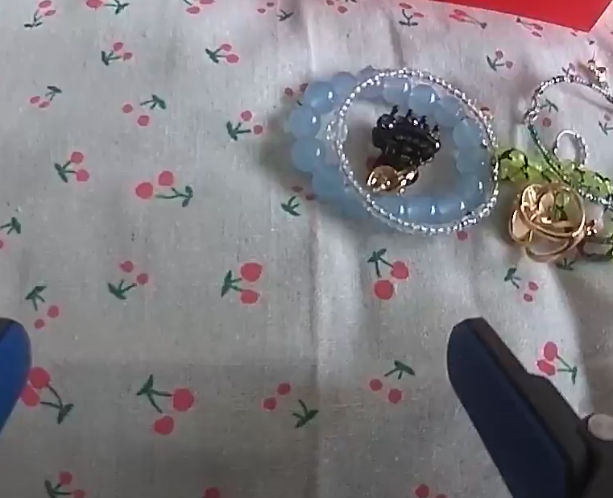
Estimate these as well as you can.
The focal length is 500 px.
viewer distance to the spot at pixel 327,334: 14.1 centimeters
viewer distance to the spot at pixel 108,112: 15.7 centimeters
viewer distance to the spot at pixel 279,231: 15.3 centimeters
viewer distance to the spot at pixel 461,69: 18.5 centimeters
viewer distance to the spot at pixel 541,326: 15.0 centimeters
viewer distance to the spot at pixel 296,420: 12.9 centimeters
